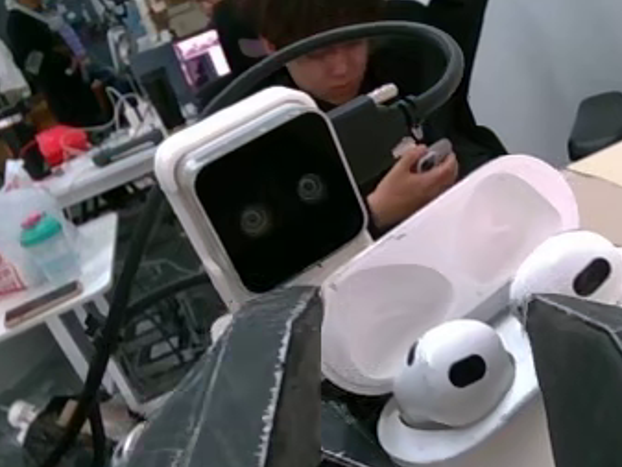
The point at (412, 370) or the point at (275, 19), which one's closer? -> The point at (412, 370).
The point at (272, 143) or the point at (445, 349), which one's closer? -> The point at (445, 349).
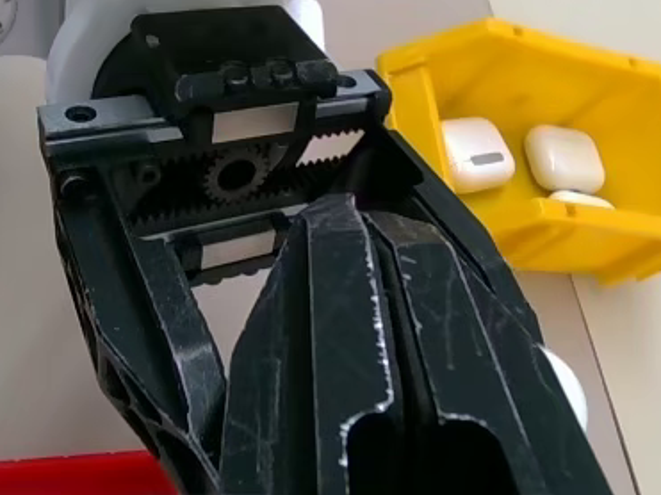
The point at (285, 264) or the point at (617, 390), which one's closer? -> The point at (285, 264).
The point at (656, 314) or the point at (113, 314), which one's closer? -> The point at (113, 314).
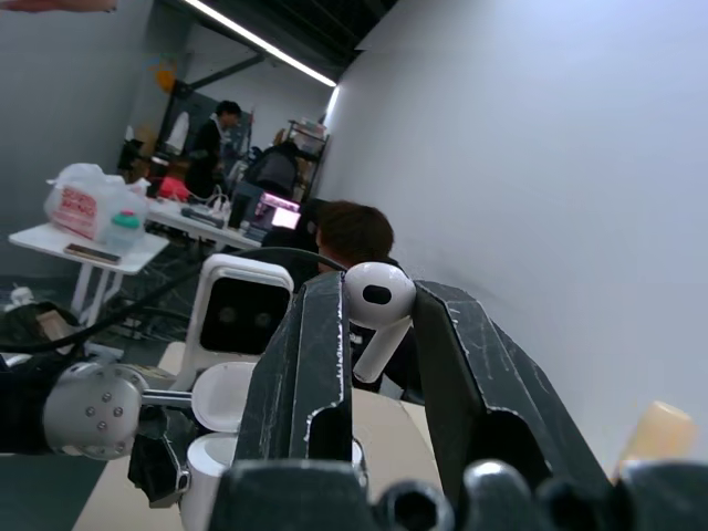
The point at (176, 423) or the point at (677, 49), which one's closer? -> The point at (176, 423).
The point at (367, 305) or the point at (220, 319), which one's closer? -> The point at (367, 305).
